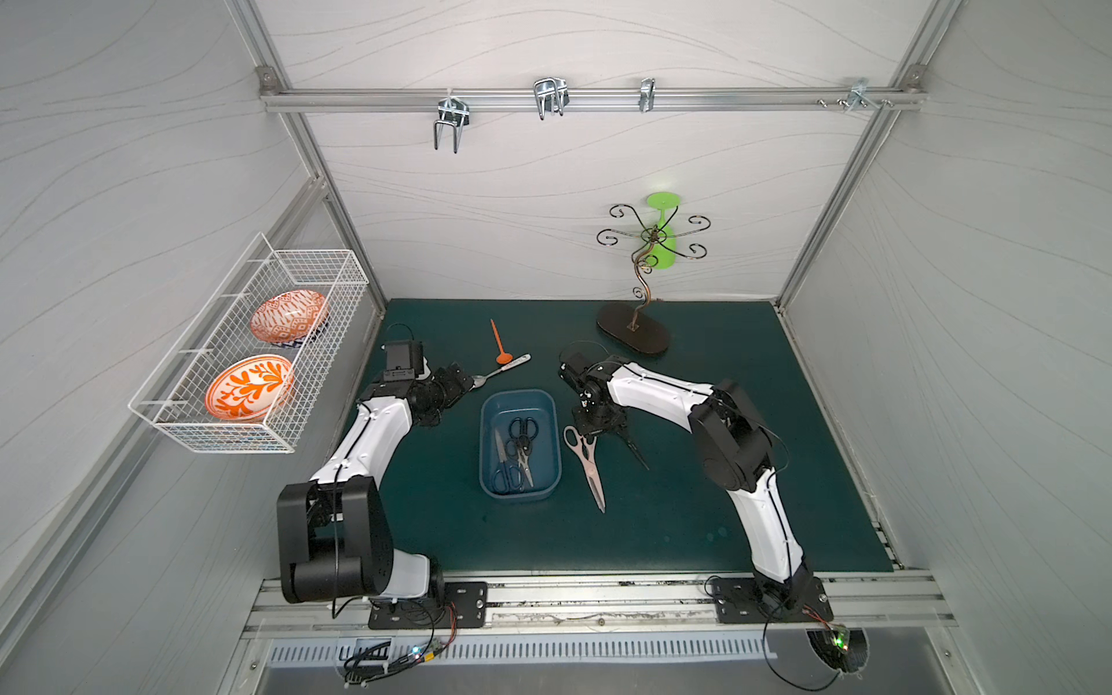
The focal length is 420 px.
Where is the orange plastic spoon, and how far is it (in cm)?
(505, 357), 110.0 cm
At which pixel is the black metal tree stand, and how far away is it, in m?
(633, 328), 1.150 m
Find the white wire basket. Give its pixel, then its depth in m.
(249, 376), 0.647 m
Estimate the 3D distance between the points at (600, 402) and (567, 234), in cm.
52.6
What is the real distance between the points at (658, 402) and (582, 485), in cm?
35.6
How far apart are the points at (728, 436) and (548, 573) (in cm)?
47.4
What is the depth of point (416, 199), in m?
1.009
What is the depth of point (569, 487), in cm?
88.8
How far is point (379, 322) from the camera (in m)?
1.237
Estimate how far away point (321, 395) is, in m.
0.667
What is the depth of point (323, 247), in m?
0.978
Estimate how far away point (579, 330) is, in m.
1.167
